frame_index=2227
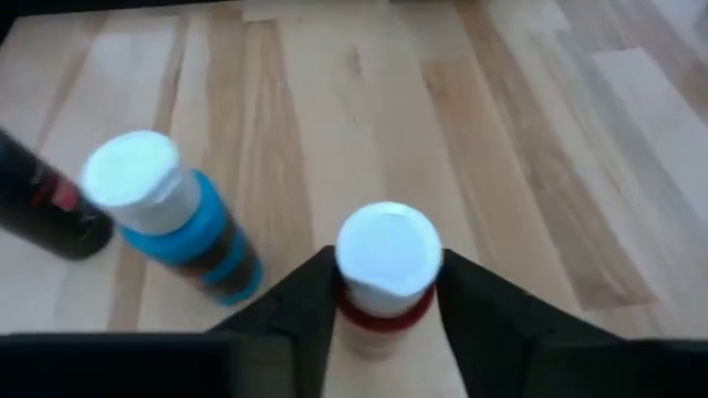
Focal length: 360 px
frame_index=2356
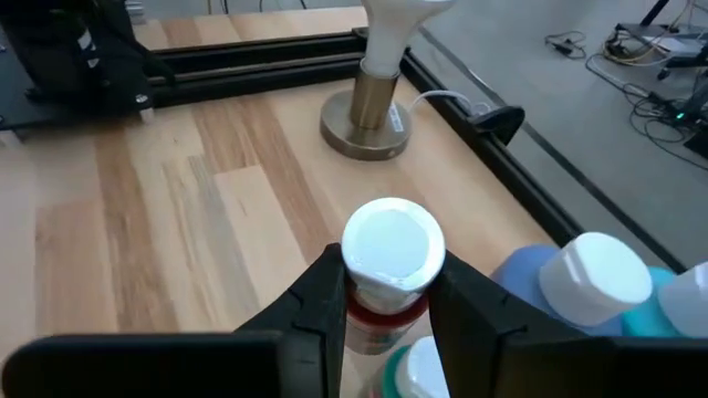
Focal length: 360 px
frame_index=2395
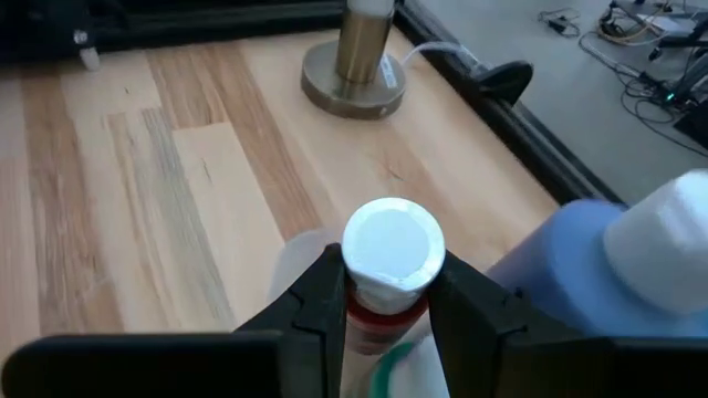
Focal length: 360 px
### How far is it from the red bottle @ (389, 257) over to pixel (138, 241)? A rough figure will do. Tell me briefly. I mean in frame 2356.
As the crow flies, the red bottle @ (389, 257) to pixel (138, 241) is 251 millimetres.

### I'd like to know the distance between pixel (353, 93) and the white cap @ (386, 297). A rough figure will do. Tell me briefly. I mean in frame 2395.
The actual distance between pixel (353, 93) and the white cap @ (386, 297) is close to 250 millimetres.

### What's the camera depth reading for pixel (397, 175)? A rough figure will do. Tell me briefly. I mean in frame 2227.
The estimated depth of pixel (397, 175) from the camera is 219 millimetres.

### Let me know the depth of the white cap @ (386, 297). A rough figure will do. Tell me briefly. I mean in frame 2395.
The depth of the white cap @ (386, 297) is 92 millimetres.

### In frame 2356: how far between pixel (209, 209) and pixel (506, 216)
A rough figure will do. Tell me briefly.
As the crow flies, pixel (209, 209) to pixel (506, 216) is 274 millimetres.

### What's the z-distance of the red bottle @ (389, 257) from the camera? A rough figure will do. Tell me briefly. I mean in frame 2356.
In camera coordinates, the red bottle @ (389, 257) has a depth of 91 millimetres.

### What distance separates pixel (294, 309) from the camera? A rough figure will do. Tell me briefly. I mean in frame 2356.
The distance between the lens and pixel (294, 309) is 68 millimetres.

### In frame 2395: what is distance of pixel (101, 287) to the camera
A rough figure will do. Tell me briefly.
The distance between the lens and pixel (101, 287) is 198 millimetres.

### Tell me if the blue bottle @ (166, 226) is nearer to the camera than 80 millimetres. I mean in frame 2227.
No.

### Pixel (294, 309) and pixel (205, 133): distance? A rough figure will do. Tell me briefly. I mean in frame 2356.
Taking depth into account, pixel (294, 309) and pixel (205, 133) are 327 millimetres apart.

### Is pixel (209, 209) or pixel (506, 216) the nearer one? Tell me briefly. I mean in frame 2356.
Depth-wise, of pixel (209, 209) and pixel (506, 216), the nearer is pixel (209, 209).

